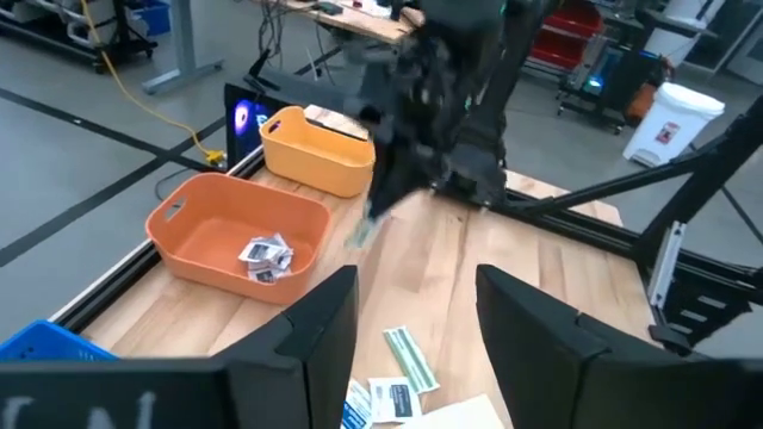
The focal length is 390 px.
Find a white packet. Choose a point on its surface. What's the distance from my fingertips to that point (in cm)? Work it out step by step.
Where the fingertips would meet: at (420, 285), depth: about 11.0 cm
White packet: at (396, 405), depth: about 42.7 cm
Forward = object depth - fingertip depth = 42.7 - 11.0 = 31.7 cm
Right of the fingertips: about 0.3 cm
Down from the fingertips: about 19.0 cm
Distance = sqrt(forward^2 + right^2 + down^2) = sqrt(31.7^2 + 0.3^2 + 19.0^2) = 37.0 cm
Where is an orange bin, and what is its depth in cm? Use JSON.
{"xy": [223, 210], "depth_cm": 56.7}
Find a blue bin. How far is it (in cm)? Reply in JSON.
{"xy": [43, 341], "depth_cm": 36.2}
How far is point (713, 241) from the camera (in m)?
2.51
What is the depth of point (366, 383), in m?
0.44
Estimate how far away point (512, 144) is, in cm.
293.4
